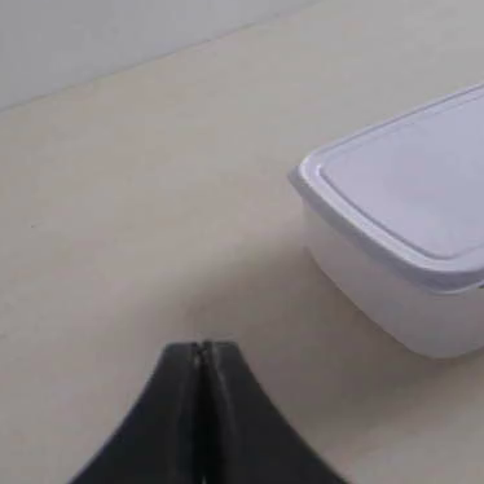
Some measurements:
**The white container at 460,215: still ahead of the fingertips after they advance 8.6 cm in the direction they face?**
yes

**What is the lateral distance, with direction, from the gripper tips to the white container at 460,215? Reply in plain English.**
To line the gripper up with the white container at 460,215, it needs to move 124 mm right.

